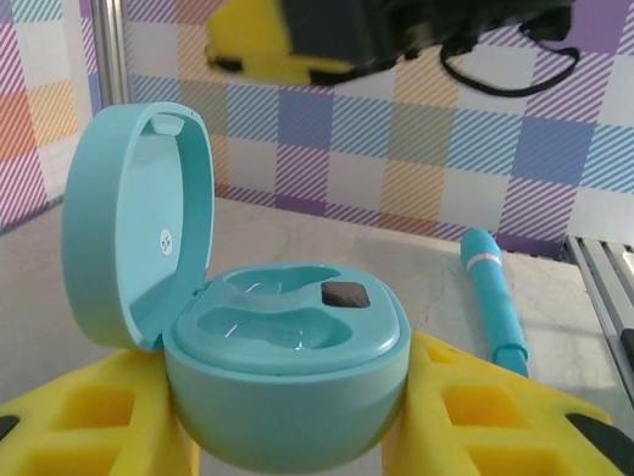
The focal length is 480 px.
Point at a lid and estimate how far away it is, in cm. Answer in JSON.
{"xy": [139, 189], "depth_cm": 8.6}
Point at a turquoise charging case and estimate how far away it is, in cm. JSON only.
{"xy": [285, 354], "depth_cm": 6.1}
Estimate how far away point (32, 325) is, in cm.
46.4
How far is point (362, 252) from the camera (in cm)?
61.6
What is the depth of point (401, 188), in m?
0.733
